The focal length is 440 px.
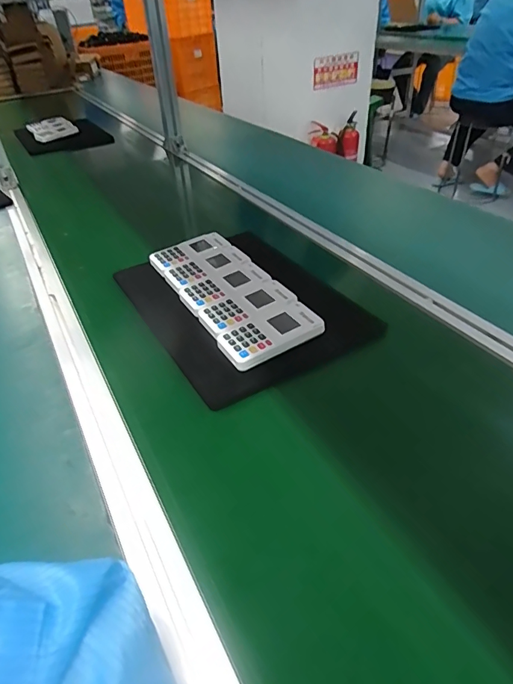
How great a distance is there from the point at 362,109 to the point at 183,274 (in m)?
1.904

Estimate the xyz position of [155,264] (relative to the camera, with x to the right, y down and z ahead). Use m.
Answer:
(-0.154, -0.117, 0.667)

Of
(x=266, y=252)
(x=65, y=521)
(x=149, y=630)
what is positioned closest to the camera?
(x=149, y=630)

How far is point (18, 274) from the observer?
0.698 meters

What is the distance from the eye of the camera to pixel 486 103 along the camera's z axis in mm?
2015

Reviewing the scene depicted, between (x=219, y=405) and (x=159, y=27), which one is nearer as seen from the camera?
(x=219, y=405)

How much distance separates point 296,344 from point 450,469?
1.399ft

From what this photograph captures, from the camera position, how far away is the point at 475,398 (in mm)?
775

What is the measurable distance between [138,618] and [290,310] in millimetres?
370

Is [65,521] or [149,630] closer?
[149,630]

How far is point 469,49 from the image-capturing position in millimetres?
1842

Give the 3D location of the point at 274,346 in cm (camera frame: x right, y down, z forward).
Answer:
(2.0, 0.5, 50.6)

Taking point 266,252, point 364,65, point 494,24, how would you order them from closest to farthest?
point 266,252 < point 494,24 < point 364,65

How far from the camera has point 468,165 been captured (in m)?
2.525

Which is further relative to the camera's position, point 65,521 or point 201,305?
point 201,305

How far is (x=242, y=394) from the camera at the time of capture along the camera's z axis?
48.0 cm

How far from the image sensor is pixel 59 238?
4.864 ft

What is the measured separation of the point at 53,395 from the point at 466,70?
7.194ft

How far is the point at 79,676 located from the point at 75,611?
29mm

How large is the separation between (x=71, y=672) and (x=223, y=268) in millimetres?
508

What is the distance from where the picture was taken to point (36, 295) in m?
0.648

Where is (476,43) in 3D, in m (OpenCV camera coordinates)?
(0.905, -1.227, 1.808)

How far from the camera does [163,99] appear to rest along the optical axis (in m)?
1.069
